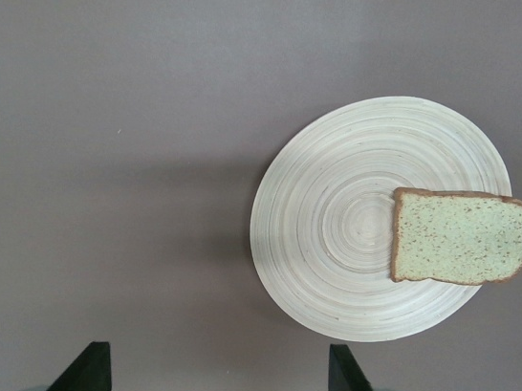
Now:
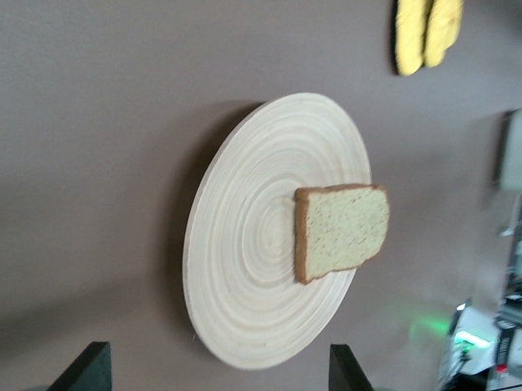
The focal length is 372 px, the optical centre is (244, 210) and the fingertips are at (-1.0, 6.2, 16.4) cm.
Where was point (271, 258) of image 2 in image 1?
[359, 247]
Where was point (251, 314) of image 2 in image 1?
[327, 288]
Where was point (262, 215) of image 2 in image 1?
[349, 206]
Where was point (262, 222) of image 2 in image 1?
[349, 212]
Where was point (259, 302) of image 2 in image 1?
[338, 281]
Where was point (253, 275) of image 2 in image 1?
[335, 256]
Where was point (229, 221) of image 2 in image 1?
[307, 203]
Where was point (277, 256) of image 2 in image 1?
[368, 247]
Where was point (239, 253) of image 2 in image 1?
[319, 233]
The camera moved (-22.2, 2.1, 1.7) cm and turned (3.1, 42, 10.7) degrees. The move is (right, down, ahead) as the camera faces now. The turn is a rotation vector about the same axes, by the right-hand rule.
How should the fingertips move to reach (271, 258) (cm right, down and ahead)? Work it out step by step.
Match in image 1: (359, 247)
Lens distortion: small
With the camera's turn undone = (359, 247) rotated by (-3.1, -42, -10.7) degrees = (81, 275)
Shift in x = 81 − 271 = -190 px
Pixels from centre = 81 − 244 = -163 px
Depth = (focal length × move right − pixels from centre × move ahead) / shift = (372 × (-22.2) − (-163) × 1.7) / (-190) = (-8258.4 − (-277.1)) / (-190) = -7981.3 / (-190) = 42.0 cm
Right of the camera = (x − centre x) × depth / focal length = (271 − 244) × 42.0 / 372 = 3.0 cm
Down from the camera = (y − centre y) × depth / focal length = (258 − 210) × 42.0 / 372 = 5.4 cm
Offset = (right, down, depth) − fingertips = (3.0, 5.4, 42.0) − (-1.0, 6.2, 16.4) = (4.0, -0.8, 25.6) cm
Would the fingertips close on that exact spot? no
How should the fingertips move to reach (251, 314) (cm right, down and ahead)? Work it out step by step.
Match in image 1: (327, 288)
Lens distortion: small
With the camera's turn undone = (327, 288) rotated by (-3.1, -42, -10.7) degrees = (54, 329)
Shift in x = 54 − 251 = -197 px
Pixels from centre = 54 − 244 = -190 px
Depth = (focal length × move right − pixels from centre × move ahead) / shift = (372 × (-22.2) − (-190) × 1.7) / (-197) = (-8258.4 − (-323)) / (-197) = -7935.4 / (-197) = 40.3 cm
Right of the camera = (x − centre x) × depth / focal length = (251 − 244) × 40.3 / 372 = 0.8 cm
Down from the camera = (y − centre y) × depth / focal length = (314 − 210) × 40.3 / 372 = 11.3 cm
Offset = (right, down, depth) − fingertips = (0.8, 11.3, 40.3) − (-1.0, 6.2, 16.4) = (1.8, 5.1, 23.9) cm
Would the fingertips close on that exact spot? no
